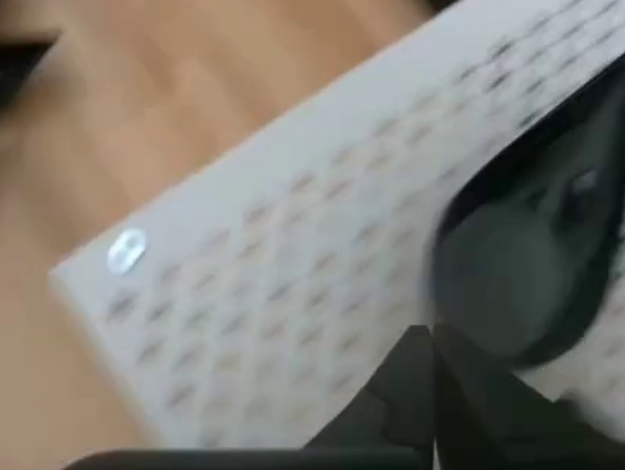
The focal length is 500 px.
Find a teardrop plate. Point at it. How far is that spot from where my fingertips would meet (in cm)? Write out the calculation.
Where the fingertips would meet: pixel (432, 345), depth ≈ 10.9 cm
Teardrop plate: pixel (541, 234), depth ≈ 14.6 cm
Forward = object depth - fingertip depth = 14.6 - 10.9 = 3.7 cm
Right of the fingertips ≈ 3.6 cm
Down from the fingertips ≈ -2.6 cm
Total distance = √(forward² + right² + down²) = √(3.7² + 3.6² + (-2.6)²) = 5.8 cm
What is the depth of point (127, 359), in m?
0.14
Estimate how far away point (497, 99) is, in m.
0.16
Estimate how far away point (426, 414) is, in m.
0.07
